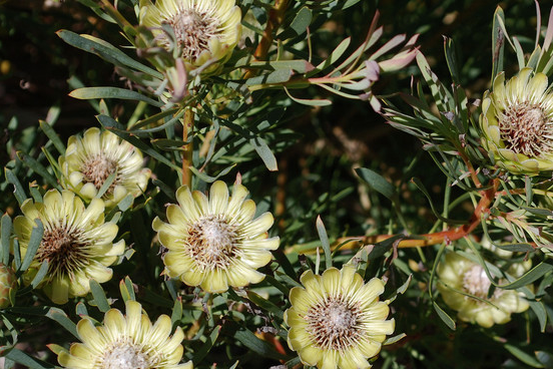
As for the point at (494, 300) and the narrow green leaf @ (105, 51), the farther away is the point at (494, 300).
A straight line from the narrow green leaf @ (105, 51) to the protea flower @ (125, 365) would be 112 mm long.
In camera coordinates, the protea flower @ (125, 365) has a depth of 328 mm.
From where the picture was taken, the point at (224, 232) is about 342 mm away.
